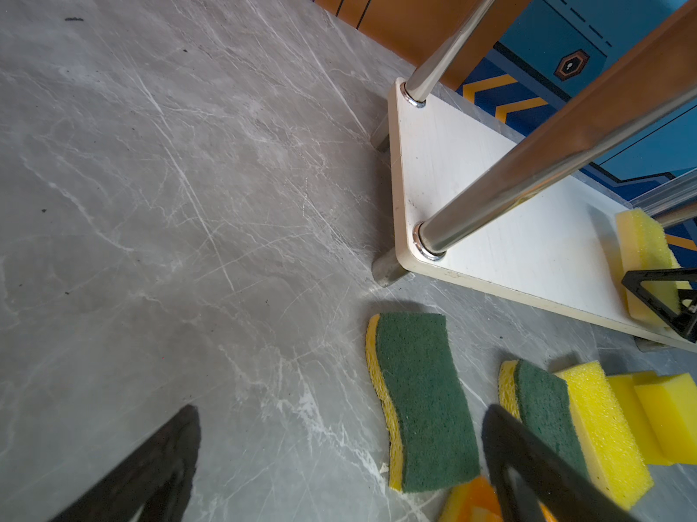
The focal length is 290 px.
**Question:** Sorting the coarse yellow sponge at (645, 251) and the green sponge at (415, 381) by pixel x in descending order, which comes first, the green sponge at (415, 381) or the coarse yellow sponge at (645, 251)?
**Answer:** the coarse yellow sponge

**Question:** If this photo is mirrored horizontally, which side of the green sponge at (415, 381) will the coarse yellow sponge at (645, 251) be on, right or left?
**Answer:** left

**Question:** In a coordinate system for this image where y increases upward, would the coarse yellow sponge at (645, 251) get a higher y value than the green sponge at (415, 381)?
**Answer:** yes

**Question:** If you spun the picture half a turn, which of the green sponge at (415, 381) or the coarse yellow sponge at (645, 251) would sit higher in the frame?
**Answer:** the green sponge

